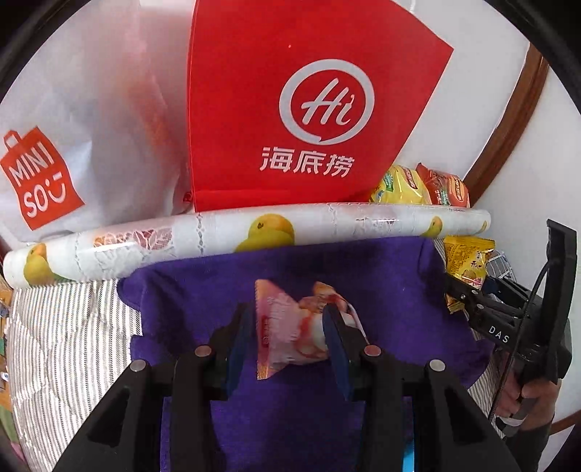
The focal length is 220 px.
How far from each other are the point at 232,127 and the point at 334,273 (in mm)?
172

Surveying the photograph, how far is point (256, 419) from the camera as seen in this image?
139mm

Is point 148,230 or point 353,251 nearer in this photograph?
point 148,230

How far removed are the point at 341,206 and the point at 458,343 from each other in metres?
0.228

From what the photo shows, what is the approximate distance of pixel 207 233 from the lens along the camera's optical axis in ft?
0.561

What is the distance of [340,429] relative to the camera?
0.471 ft

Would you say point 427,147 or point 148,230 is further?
point 427,147

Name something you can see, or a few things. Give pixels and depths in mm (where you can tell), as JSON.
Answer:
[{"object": "duck-print roll", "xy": [254, 228], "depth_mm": 182}, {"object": "pink snack packet", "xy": [287, 334], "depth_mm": 150}, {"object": "striped bed", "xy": [65, 326]}]

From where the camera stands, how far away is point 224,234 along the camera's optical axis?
0.176 m

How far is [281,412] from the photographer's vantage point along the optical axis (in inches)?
5.80

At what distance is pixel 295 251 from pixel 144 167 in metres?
0.160

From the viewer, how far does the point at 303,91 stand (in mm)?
139

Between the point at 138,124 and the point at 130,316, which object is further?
the point at 130,316

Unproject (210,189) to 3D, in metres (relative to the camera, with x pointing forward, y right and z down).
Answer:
(0.205, -0.074, -0.062)

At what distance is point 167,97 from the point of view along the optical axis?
0.573ft

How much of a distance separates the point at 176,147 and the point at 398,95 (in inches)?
8.72

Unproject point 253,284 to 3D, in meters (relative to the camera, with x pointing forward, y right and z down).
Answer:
(0.198, -0.030, 0.029)

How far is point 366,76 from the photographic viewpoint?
0.130m
